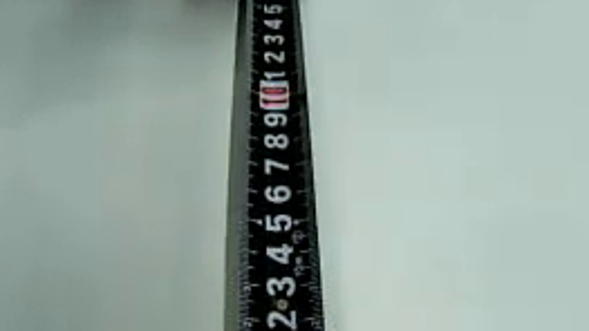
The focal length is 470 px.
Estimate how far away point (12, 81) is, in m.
0.19
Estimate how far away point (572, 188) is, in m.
0.17
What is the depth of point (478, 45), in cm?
21.0
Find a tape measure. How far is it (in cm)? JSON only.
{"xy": [278, 262], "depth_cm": 12.7}
